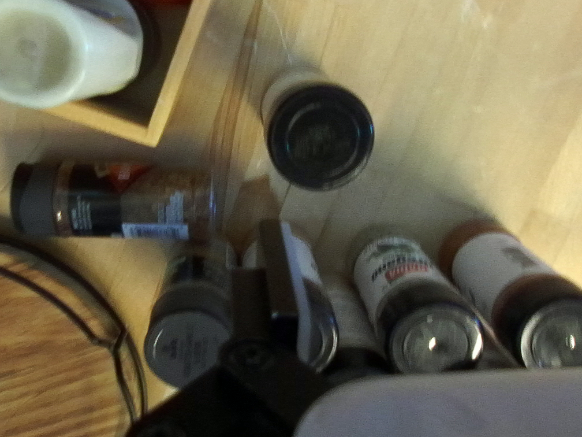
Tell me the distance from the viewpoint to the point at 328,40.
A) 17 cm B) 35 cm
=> B
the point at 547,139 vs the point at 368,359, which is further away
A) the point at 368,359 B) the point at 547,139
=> B
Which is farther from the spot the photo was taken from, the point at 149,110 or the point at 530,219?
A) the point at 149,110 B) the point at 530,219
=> B
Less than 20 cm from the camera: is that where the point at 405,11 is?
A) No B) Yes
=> A
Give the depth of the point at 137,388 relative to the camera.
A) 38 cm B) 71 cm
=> A
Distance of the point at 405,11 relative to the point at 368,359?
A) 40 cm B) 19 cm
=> B
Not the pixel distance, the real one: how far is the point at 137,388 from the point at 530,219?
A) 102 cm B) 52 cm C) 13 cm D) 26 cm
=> D
